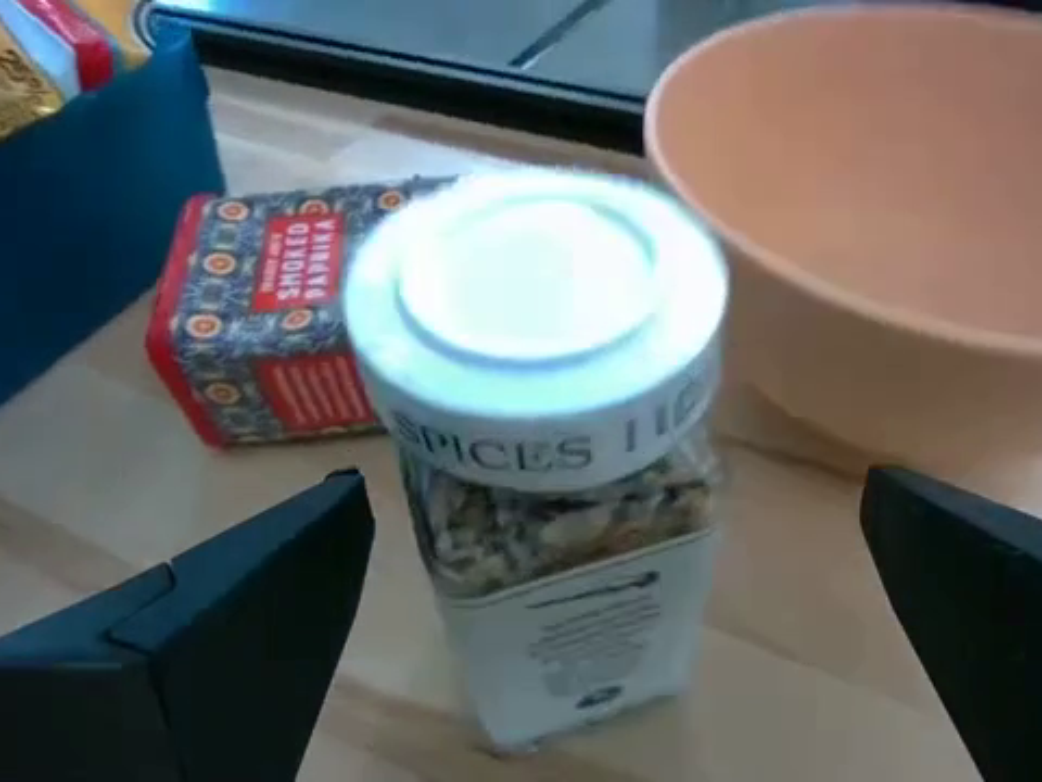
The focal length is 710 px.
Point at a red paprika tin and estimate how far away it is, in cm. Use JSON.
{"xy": [272, 307], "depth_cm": 17.8}
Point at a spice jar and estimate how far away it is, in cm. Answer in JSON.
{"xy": [541, 459], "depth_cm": 7.4}
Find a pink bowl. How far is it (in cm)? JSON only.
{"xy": [964, 198], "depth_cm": 21.6}
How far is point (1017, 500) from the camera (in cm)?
18.4
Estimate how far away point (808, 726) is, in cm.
14.9
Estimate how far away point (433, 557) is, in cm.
9.3
